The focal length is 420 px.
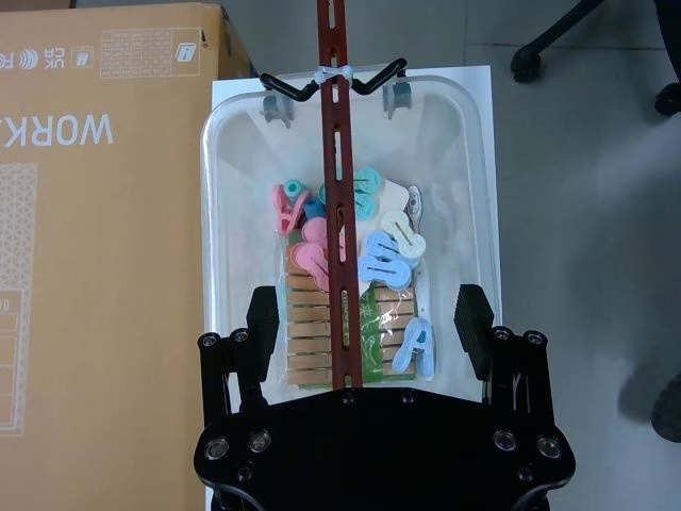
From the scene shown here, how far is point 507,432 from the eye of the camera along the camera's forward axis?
11.1 cm

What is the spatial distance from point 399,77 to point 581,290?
0.94 meters

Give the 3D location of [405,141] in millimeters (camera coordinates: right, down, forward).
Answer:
(58, -99, 360)

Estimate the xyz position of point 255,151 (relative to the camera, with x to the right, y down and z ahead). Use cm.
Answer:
(-6.7, -8.6, 34.2)

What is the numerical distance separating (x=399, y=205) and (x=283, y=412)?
31.3 centimetres

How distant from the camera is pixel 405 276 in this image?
377 millimetres

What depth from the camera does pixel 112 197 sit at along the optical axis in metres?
0.50

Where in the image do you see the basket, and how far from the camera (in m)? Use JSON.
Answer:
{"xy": [210, 244], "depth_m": 0.287}

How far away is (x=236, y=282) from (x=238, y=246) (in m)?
0.03

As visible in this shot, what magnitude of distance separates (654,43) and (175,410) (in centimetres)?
127.4

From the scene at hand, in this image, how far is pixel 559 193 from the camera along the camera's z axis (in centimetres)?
101.4

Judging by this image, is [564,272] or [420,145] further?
[564,272]

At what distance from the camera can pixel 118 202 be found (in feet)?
1.63

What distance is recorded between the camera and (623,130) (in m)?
1.00

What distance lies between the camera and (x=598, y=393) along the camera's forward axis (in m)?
1.03

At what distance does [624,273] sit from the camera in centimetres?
101.4

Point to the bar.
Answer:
(337,202)

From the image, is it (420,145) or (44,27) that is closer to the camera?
(420,145)

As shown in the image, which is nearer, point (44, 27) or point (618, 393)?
point (44, 27)
